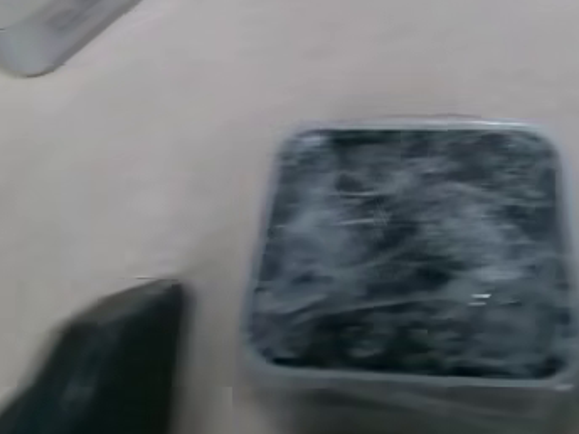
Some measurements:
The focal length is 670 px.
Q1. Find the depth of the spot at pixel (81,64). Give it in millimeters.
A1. About 163 millimetres.

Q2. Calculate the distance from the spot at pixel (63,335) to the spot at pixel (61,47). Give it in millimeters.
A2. About 98 millimetres.

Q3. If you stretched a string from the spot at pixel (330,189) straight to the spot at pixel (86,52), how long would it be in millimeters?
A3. About 94 millimetres.

